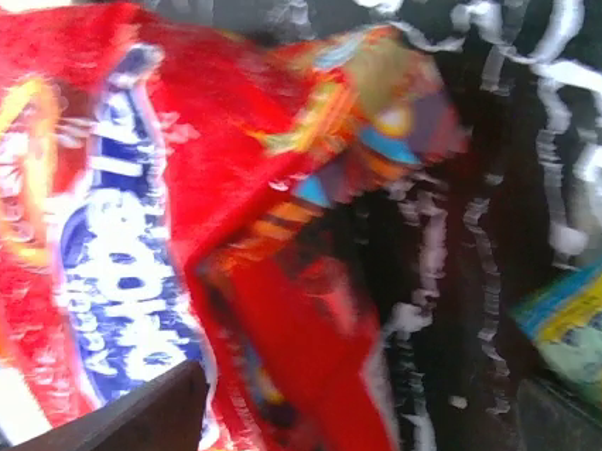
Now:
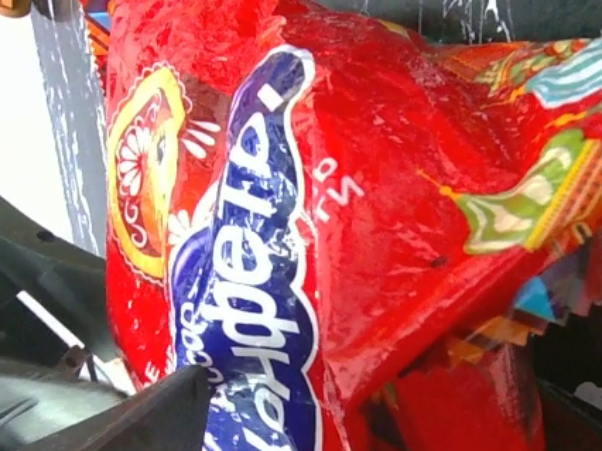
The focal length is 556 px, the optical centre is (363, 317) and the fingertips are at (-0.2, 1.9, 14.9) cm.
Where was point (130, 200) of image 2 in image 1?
[13, 200]
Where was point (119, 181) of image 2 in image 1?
[0, 186]
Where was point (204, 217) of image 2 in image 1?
[84, 196]
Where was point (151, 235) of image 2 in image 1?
[37, 227]
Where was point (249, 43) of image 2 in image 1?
[110, 49]
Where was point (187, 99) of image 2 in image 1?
[61, 99]
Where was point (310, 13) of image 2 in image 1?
[159, 23]
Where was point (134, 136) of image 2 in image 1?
[10, 142]
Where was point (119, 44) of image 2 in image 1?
out of view
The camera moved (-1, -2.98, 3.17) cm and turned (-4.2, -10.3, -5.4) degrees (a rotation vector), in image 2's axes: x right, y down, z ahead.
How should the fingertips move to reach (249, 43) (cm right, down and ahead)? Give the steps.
In image 1: (110, 49)
Lens distortion: small
With the camera's turn undone = (110, 49) rotated by (4.2, 10.3, 5.4) degrees = (242, -3)
Disparity in y = -3 − 43 = -46 px
Pixels from centre = -3 − 317 = -320 px
Depth = (focal length × move down − pixels from centre × move ahead) / disparity = (556 × (-2.98) − (-320) × 3.17) / (-46) = (-1656.88 − (-1014.4)) / (-46) = -642.48 / (-46) = 14.0 cm
Right of the camera = (x − centre x) × depth / focal length = (249 − 363) × 14.0 / 556 = -2.9 cm
Down from the camera = (y − centre y) × depth / focal length = (43 − 317) × 14.0 / 556 = -6.9 cm
From the fingertips = (right, down, depth) − fingertips = (-2.9, -6.9, 14.0) − (-0.2, 1.9, 14.9) = (-2.7, -8.8, -0.9) cm
Would closing now pinch that exact spot? no
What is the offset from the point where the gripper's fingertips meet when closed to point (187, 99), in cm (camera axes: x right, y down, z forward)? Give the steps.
In image 1: (61, 99)
Lens distortion: small
With the camera's turn undone = (61, 99) rotated by (4.2, 10.3, 5.4) degrees = (195, 47)
Disparity in y = 47 − 99 = -52 px
Pixels from centre = 47 − 317 = -270 px
Depth = (focal length × move down − pixels from centre × move ahead) / disparity = (556 × (-2.98) − (-270) × 3.17) / (-52) = (-1656.88 − (-855.9)) / (-52) = -800.98 / (-52) = 15.4 cm
Right of the camera = (x − centre x) × depth / focal length = (187 − 363) × 15.4 / 556 = -4.9 cm
Down from the camera = (y − centre y) × depth / focal length = (99 − 317) × 15.4 / 556 = -6.0 cm
From the fingertips = (right, down, depth) − fingertips = (-4.9, -6.0, 15.4) − (-0.2, 1.9, 14.9) = (-4.7, -7.9, 0.5) cm
Would closing now pinch that exact spot? no
